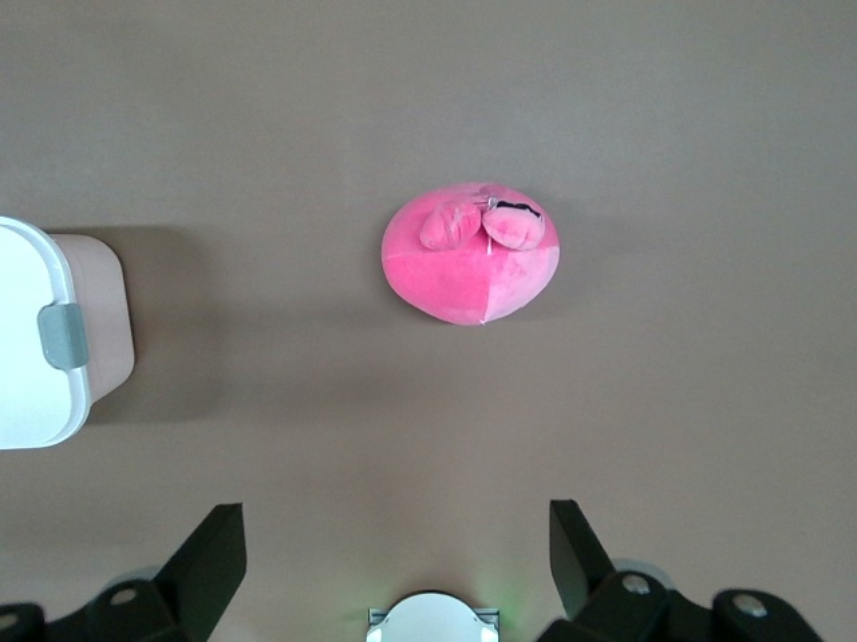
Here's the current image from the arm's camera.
Question: On which side, left or right, of the fingers is the toy at (x=473, y=256)?
Answer: Right.

Question: Given the gripper's current pointing direction, how far ahead of the fingertips is the toy at (x=473, y=256)? [mm]
Answer: 325 millimeters.

Question: What is the up/down distance the TCP must travel in the tool frame to align with the toy at (x=473, y=256)? [mm]
Answer: Up: 84 millimeters.

